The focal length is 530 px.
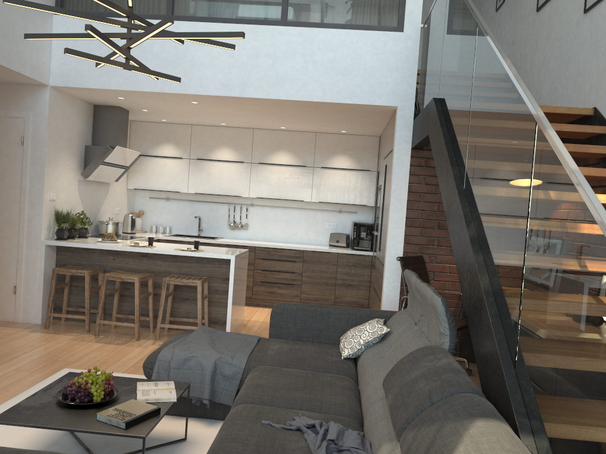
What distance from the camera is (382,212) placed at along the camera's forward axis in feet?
19.1

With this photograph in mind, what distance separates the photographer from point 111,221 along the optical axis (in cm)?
643

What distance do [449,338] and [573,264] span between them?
1.07 meters

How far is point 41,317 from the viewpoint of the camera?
17.6 ft

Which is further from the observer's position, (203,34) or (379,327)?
(379,327)

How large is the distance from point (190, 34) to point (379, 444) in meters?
2.01

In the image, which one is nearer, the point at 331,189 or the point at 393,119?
the point at 393,119

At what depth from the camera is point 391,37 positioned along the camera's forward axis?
16.6ft

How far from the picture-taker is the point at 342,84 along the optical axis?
16.7ft

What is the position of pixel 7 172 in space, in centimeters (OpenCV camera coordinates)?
(-298, -55, 534)

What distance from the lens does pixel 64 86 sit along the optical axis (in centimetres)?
528

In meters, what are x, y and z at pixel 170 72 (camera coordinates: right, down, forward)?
(-1.30, -1.52, 5.20)

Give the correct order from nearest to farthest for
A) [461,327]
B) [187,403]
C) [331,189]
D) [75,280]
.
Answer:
1. [187,403]
2. [461,327]
3. [75,280]
4. [331,189]

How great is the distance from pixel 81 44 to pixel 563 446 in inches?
210

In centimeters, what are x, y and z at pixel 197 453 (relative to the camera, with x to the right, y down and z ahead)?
(-57, 122, 284)

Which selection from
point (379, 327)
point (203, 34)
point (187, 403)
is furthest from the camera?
point (379, 327)

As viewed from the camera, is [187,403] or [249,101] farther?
[249,101]

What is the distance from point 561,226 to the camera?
1.66 metres

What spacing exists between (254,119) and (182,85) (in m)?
1.44

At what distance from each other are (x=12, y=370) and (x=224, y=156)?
4063mm

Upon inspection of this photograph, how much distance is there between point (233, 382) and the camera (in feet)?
10.6

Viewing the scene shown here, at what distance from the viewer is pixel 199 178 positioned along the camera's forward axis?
733 cm

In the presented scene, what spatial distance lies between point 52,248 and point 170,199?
234cm
